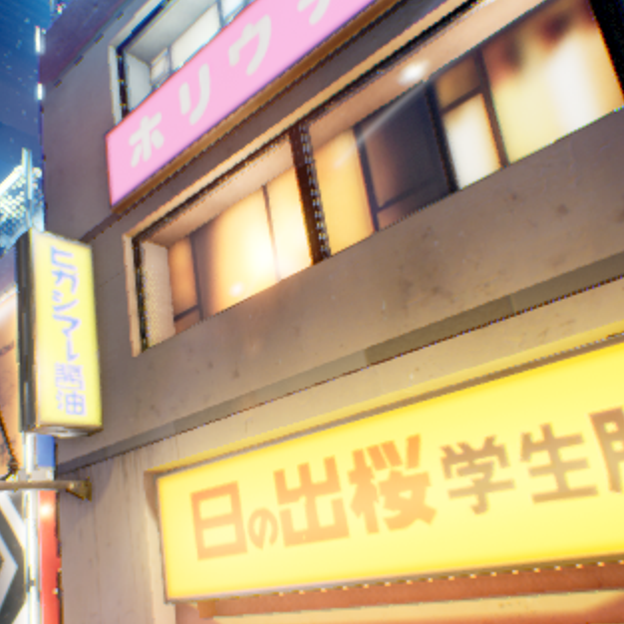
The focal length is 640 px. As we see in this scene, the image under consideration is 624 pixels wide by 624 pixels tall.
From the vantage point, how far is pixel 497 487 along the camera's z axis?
15.2ft

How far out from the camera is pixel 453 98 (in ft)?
20.2

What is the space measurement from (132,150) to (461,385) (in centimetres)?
520

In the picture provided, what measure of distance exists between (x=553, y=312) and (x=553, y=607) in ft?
6.63

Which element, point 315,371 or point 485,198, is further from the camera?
point 315,371

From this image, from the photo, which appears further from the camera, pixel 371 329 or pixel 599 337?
pixel 371 329

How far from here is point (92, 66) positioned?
9.31 meters

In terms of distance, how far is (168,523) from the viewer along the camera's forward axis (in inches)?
263

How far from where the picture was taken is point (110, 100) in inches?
347

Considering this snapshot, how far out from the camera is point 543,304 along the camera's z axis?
461 centimetres

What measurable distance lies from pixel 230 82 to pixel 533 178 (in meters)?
3.58

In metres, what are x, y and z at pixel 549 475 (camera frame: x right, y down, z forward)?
(1.59, 1.14, 4.44)

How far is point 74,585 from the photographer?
7322 millimetres

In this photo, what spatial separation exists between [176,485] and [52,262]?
3.29 meters

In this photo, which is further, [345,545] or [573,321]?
[345,545]

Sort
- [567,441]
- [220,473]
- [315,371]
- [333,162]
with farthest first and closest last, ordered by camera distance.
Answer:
1. [333,162]
2. [220,473]
3. [315,371]
4. [567,441]

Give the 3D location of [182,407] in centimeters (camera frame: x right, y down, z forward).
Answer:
(-142, 105, 671)

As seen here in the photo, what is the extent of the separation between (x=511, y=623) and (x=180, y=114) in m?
6.12

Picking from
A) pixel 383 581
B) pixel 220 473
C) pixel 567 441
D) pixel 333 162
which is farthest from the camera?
pixel 333 162

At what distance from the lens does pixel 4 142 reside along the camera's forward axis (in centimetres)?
3119

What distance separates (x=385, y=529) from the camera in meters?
5.09

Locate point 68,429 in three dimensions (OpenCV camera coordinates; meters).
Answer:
(-2.91, 1.41, 7.23)

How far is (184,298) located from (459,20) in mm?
4273
